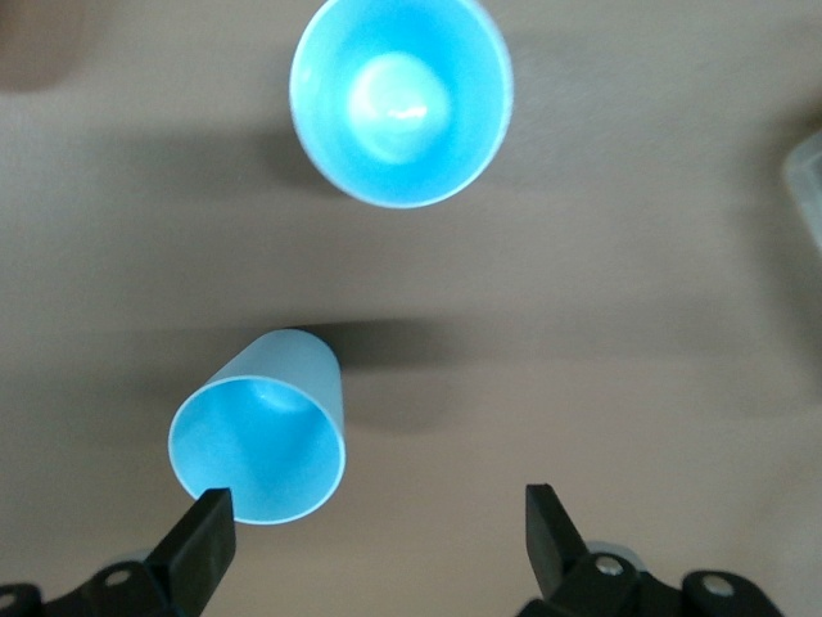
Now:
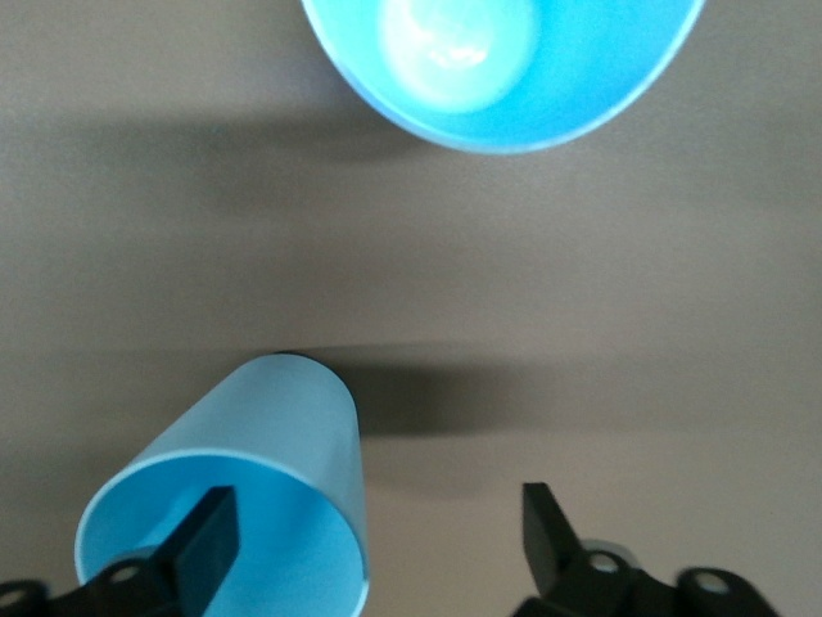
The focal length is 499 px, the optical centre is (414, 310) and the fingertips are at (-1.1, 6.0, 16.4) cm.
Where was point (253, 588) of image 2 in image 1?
[273, 480]
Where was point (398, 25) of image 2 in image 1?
[359, 108]
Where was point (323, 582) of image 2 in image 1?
[317, 471]
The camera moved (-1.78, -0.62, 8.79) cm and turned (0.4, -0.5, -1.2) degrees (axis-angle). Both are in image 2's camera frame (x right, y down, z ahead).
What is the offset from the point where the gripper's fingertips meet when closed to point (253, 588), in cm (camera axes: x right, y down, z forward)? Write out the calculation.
In image 1: (273, 480)
Lens distortion: small
Corrected for the turn = (273, 480) rotated by (-0.4, 0.5, 1.2) degrees = (274, 481)
Shift in y = 481 - 588 = -107 px
Pixels from centre = 481 - 310 = 171 px
Depth = (focal length × move down - pixels from centre × move ahead) / shift = (499 × (-0.62) - 171 × 8.79) / (-107) = (-309.38 - 1503.09) / (-107) = -1812.47 / (-107) = 16.9 cm
Right of the camera = (x - centre x) × depth / focal length = (253 - 414) × 16.9 / 499 = -5.5 cm
Down from the camera = (y - centre y) × depth / focal length = (588 - 310) × 16.9 / 499 = 9.4 cm
From the fingertips = (right, down, depth) - fingertips = (-5.5, 9.4, 16.9) - (-1.1, 6.0, 16.4) = (-4.4, 3.4, 0.5) cm
Between the fingers? no
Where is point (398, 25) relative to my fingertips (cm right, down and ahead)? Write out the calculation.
In image 1: (359, 108)
Lens distortion: small
Corrected for the turn = (359, 108) rotated by (-0.4, 0.5, 1.2) degrees = (368, 111)
Shift in y = 111 - 25 = 86 px
Pixels from centre = 111 - 310 = -199 px
Depth = (focal length × move down - pixels from centre × move ahead) / shift = (499 × (-0.62) - (-199) × 8.79) / 86 = (-309.38 - (-1749.21)) / 86 = 1439.83 / 86 = 16.7 cm
Right of the camera ≈ -0.5 cm
Down from the camera ≈ -9.7 cm
From the fingertips = (right, down, depth) - fingertips = (-0.5, -9.7, 16.7) - (-1.1, 6.0, 16.4) = (0.6, -15.7, 0.3) cm
Between the fingers? no
